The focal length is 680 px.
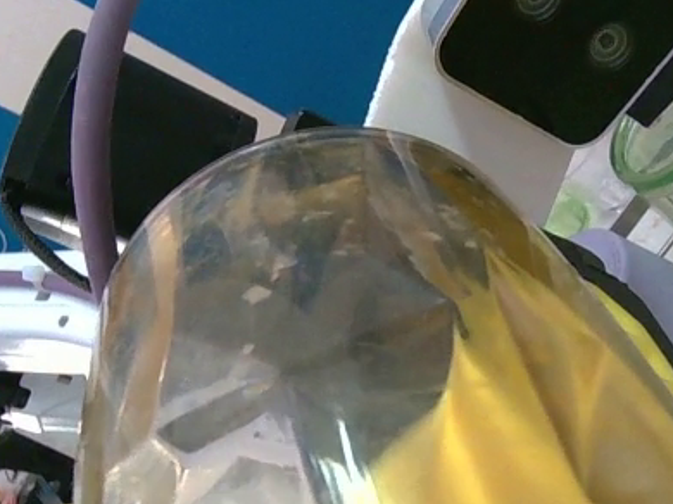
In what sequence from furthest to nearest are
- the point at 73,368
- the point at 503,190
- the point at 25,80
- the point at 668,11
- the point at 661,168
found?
the point at 25,80, the point at 73,368, the point at 661,168, the point at 503,190, the point at 668,11

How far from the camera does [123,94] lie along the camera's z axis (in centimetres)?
19.3

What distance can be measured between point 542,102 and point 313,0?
54.9cm

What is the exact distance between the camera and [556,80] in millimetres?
132

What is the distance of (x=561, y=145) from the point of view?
0.460ft

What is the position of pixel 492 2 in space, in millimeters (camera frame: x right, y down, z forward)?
(29, -45, 124)

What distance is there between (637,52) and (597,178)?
0.442m

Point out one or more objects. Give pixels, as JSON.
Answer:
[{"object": "clear cup", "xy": [371, 401]}]

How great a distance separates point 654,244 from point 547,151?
379 millimetres

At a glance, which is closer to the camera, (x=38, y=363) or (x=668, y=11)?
(x=668, y=11)

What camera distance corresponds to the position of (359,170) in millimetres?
122

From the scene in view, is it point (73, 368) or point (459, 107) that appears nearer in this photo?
point (459, 107)

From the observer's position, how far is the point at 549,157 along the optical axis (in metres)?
0.142

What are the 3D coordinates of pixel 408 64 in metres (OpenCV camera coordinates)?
(0.014, -0.036, 0.133)

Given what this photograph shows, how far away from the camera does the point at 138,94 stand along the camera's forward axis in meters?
0.195

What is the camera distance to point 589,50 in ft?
0.422

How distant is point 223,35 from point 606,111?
0.565 m

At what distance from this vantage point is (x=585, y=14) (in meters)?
0.125
